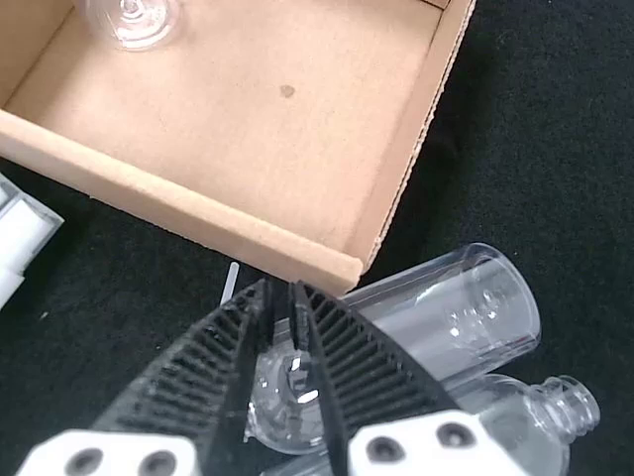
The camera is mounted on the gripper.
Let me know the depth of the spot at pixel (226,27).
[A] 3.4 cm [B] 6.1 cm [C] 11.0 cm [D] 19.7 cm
D
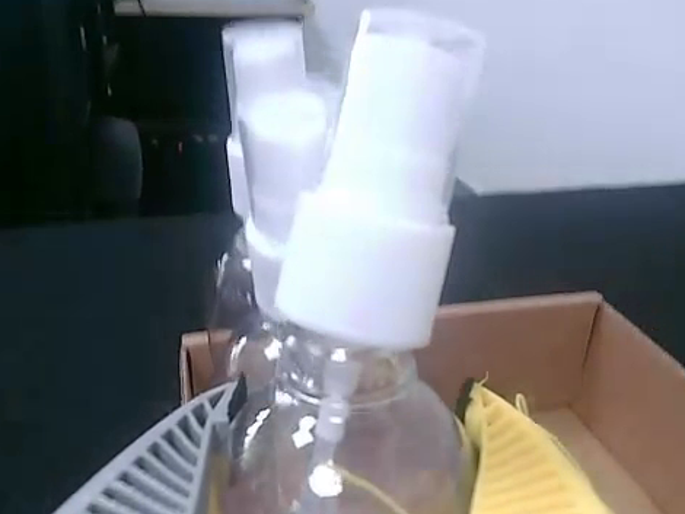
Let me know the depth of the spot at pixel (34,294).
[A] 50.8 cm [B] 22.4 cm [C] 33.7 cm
C
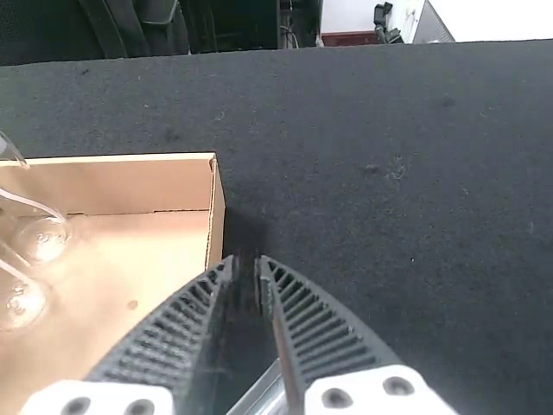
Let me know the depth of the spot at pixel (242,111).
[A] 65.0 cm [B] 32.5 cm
B
